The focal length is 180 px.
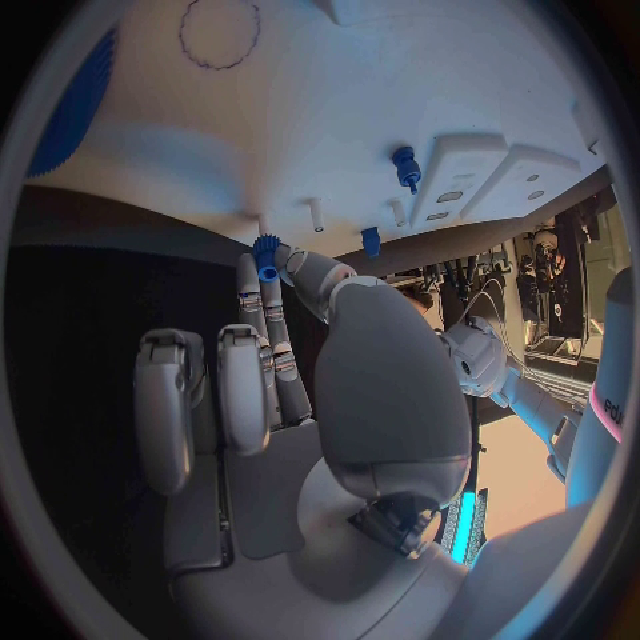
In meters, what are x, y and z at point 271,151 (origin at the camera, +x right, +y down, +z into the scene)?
(-0.021, -0.066, 0.072)

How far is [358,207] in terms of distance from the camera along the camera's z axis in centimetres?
14.0

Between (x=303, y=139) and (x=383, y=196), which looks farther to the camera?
(x=383, y=196)

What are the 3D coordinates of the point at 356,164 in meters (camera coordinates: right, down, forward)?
(0.025, -0.075, 0.092)

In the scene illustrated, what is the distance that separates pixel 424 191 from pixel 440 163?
0.116ft

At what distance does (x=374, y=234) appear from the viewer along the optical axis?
182mm

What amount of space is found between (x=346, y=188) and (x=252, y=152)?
0.069 m

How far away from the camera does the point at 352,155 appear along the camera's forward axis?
3.31 inches

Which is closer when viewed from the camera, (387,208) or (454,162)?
(454,162)

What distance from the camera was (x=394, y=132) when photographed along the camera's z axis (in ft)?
0.225

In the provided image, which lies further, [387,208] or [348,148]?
[387,208]

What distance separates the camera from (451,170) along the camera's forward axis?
8.3 centimetres

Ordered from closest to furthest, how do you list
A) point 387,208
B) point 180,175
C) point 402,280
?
point 180,175
point 387,208
point 402,280

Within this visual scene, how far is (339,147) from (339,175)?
0.072 ft

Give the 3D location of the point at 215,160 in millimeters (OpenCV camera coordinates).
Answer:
(-48, -62, 67)

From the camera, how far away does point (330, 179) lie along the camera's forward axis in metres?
0.102

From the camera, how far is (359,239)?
0.210 metres

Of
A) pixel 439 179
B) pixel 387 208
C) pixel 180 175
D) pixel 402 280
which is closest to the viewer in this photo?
pixel 180 175

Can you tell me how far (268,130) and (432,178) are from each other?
107 mm

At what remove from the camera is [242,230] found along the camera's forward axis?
5.30 inches

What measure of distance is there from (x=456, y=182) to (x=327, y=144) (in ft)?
0.333

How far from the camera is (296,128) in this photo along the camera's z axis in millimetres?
63
